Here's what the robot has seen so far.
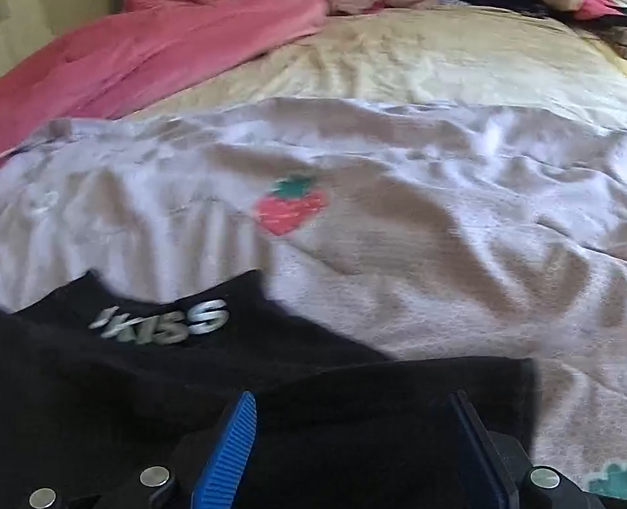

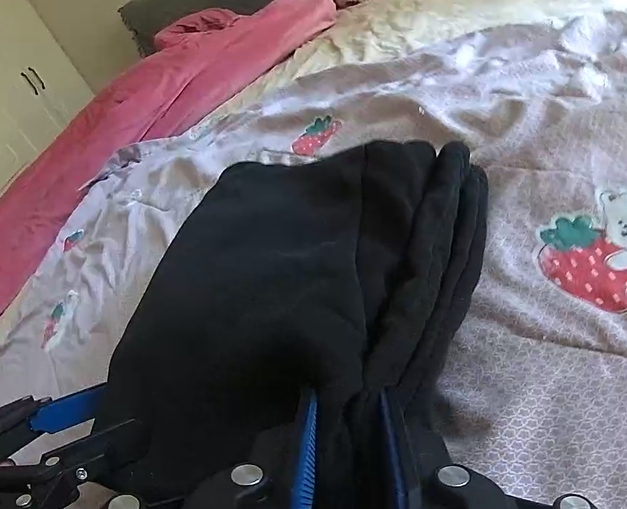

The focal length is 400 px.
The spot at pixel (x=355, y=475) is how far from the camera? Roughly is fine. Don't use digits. One hundred seven millimetres.
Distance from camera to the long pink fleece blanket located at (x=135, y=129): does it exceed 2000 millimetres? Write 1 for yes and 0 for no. 0
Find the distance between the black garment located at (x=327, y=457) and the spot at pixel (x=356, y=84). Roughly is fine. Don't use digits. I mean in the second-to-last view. Five hundred thirty-two millimetres.
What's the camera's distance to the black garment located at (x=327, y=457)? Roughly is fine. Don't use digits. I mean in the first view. One hundred forty-four millimetres.
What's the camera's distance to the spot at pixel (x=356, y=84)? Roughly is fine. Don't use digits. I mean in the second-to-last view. Five hundred fifty-six millimetres.
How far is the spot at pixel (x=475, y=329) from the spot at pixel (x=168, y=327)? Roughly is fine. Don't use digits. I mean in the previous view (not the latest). One hundred seventy-one millimetres.
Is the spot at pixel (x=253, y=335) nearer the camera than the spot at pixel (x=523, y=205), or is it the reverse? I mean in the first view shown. The spot at pixel (x=253, y=335).
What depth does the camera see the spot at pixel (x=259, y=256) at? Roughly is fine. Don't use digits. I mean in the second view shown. One hundred ninety-six millimetres.
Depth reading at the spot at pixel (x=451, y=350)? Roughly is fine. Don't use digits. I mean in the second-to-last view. One hundred eighty-eight millimetres.
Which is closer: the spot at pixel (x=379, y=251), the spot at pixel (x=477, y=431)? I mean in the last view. The spot at pixel (x=477, y=431).
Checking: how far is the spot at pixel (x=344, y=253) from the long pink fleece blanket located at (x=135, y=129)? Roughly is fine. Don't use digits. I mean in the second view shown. Eight hundred seventy-five millimetres.
